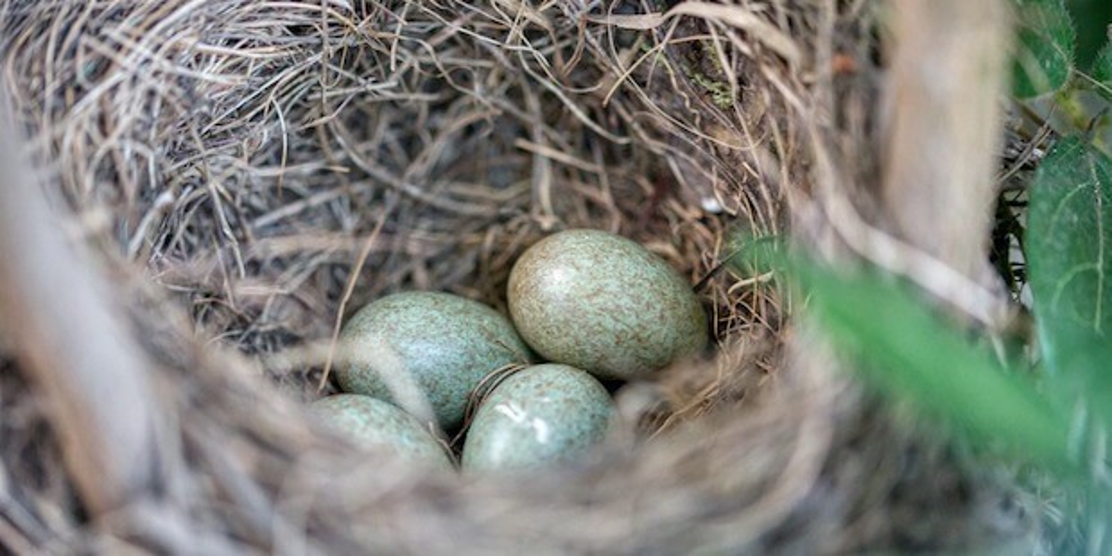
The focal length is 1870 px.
Guess how far the speckled egg at pixel (603, 305) is from the lens.
approx. 27.8 cm
What's the depth of the surface at (721, 61) in this frame?
approx. 26.9 cm
Could you estimate how far the surface at (1077, 253) is from the camera?
approx. 24.5 cm
Does the surface at (492, 363) lie beyond 40 cm of the camera? Yes or no?
no
How far back from the lens is the surface at (555, 422)?
approx. 25.5 cm
